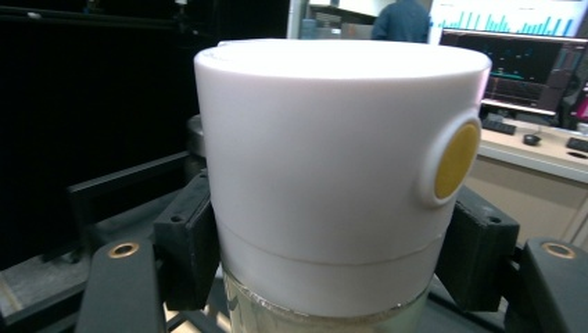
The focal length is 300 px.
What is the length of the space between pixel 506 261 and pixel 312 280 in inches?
1.84

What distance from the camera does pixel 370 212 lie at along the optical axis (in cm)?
5.4

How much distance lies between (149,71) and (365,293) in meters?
1.346

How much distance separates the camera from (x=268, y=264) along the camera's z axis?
2.47 inches

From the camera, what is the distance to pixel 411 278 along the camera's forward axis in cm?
6.7

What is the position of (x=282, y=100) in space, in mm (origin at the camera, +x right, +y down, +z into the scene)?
(-2, -10, 47)

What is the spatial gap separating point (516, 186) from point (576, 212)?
0.210m

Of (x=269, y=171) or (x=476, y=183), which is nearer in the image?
(x=269, y=171)

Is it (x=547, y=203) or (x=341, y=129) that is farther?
(x=547, y=203)

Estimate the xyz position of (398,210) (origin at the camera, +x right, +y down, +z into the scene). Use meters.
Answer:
(0.019, 0.008, 0.055)

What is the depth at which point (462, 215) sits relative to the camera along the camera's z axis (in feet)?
0.247

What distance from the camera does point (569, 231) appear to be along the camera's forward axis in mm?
1203

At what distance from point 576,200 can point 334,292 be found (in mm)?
1561

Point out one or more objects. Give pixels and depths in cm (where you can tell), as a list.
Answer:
- yellow round button [455,160]
- white lid [333,167]: 5.0 cm

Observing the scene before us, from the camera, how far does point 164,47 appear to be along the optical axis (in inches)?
48.30

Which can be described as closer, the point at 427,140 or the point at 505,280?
the point at 427,140

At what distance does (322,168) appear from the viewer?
0.164 ft

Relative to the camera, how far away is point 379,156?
0.162ft
